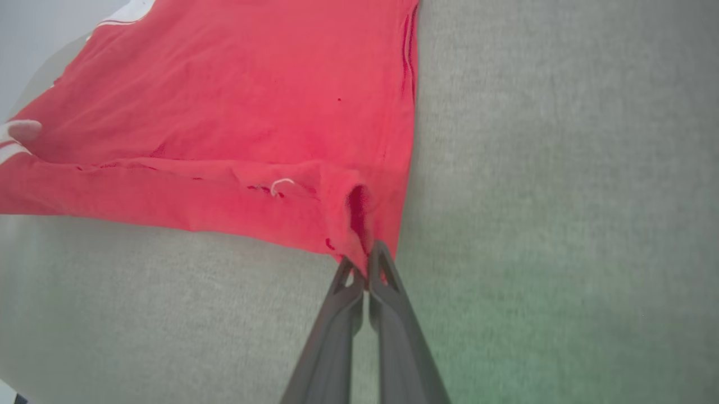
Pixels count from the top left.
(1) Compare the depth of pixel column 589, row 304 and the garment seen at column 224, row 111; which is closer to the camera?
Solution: pixel column 589, row 304
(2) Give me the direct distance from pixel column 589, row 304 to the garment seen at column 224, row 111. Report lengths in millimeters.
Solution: It comes to 228 millimeters.
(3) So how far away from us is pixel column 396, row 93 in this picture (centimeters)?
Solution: Maybe 15.2 centimeters.
